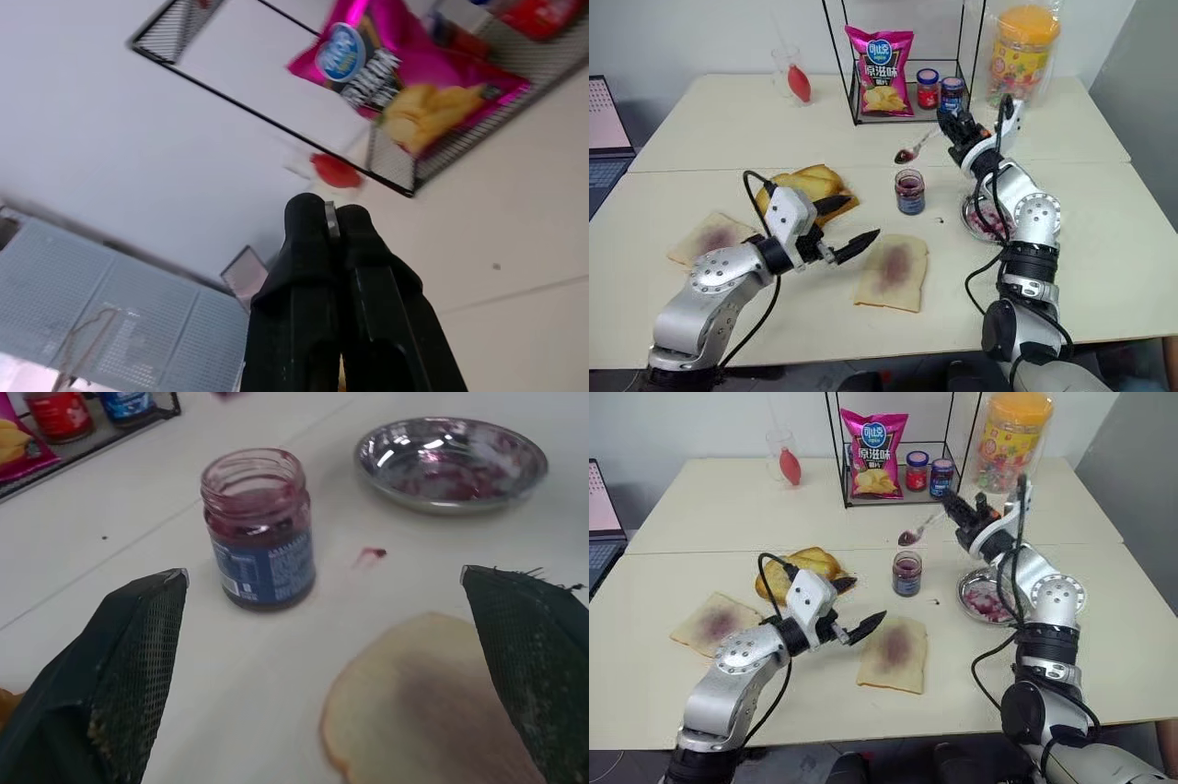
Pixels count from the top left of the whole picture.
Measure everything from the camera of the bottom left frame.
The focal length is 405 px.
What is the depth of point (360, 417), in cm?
43.3
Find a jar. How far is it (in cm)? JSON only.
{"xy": [259, 544], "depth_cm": 20.0}
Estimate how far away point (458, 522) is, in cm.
28.3
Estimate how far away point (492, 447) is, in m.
0.324
